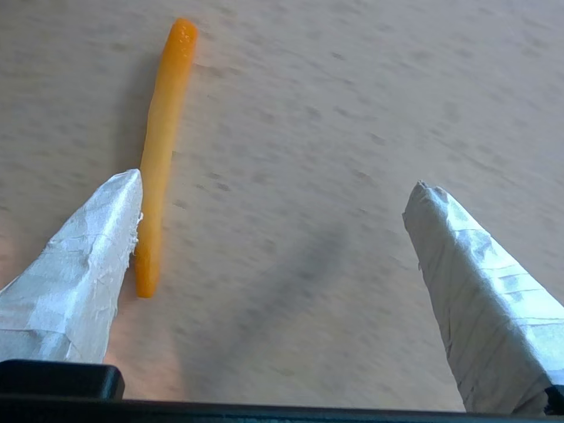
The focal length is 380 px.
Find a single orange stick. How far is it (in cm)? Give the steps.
Pixel: (161, 147)
Edges: (142, 154), (171, 159)
Span in pixels = sqrt((171 - 142)^2 + (159 - 154)^2) = 29 px
True span ≈ 1.0 cm
Depth = focal length * true span / span in pixels = 380 * 1.0 / 29 = 13.1 cm
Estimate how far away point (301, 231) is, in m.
0.143
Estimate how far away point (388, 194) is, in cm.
14.1
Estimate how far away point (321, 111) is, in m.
0.132
